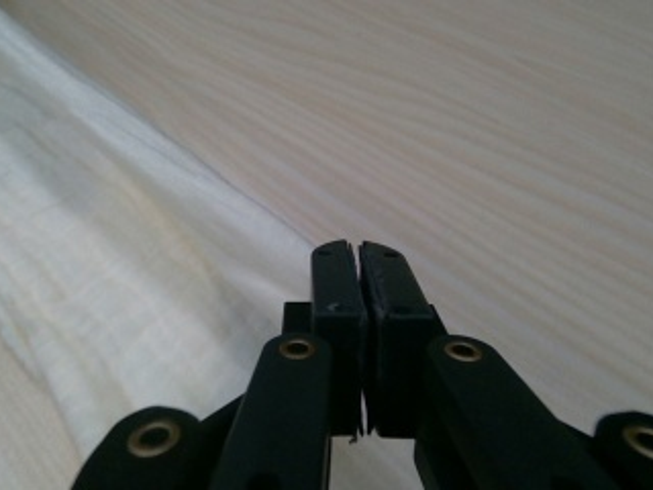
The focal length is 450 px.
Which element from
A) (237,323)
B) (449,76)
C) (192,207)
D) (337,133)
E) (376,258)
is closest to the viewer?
(376,258)

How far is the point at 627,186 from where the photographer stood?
0.193m

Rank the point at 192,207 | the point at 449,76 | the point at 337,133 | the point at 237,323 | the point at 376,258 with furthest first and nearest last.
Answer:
1. the point at 449,76
2. the point at 337,133
3. the point at 192,207
4. the point at 237,323
5. the point at 376,258

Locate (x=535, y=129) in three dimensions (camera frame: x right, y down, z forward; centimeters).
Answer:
(9.9, -5.5, 21.3)

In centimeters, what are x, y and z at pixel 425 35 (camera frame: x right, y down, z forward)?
(5.7, -12.1, 25.7)

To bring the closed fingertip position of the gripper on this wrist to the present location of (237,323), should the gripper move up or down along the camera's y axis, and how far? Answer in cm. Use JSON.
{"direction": "down", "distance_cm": 2.1}

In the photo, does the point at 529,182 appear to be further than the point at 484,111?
No

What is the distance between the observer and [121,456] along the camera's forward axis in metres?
0.051

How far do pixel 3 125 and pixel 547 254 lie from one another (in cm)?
25.0

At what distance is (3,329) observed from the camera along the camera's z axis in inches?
5.85

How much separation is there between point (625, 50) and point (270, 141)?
0.680ft

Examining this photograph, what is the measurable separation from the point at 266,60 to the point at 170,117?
64 mm

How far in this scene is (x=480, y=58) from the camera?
245mm

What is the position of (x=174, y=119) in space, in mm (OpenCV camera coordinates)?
(-74, -61, 211)

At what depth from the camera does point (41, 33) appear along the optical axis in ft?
0.827

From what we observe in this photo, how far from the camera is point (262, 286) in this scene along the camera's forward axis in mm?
161

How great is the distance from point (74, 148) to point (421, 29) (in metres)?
0.200

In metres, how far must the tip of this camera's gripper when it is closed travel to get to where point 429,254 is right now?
0.068

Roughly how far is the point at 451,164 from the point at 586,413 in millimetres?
109

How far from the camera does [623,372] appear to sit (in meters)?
0.146

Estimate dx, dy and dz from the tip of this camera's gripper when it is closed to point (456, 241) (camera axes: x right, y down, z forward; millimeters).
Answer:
(46, -8, 62)

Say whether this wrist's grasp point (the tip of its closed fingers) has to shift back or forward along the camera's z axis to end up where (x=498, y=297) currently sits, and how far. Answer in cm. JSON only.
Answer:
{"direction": "forward", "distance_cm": 4.9}

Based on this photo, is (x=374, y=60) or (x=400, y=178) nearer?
(x=400, y=178)

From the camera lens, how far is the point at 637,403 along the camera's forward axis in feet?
0.462

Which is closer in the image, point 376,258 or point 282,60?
point 376,258

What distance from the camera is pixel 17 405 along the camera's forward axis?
0.135 meters

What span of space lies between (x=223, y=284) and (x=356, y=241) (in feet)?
0.174
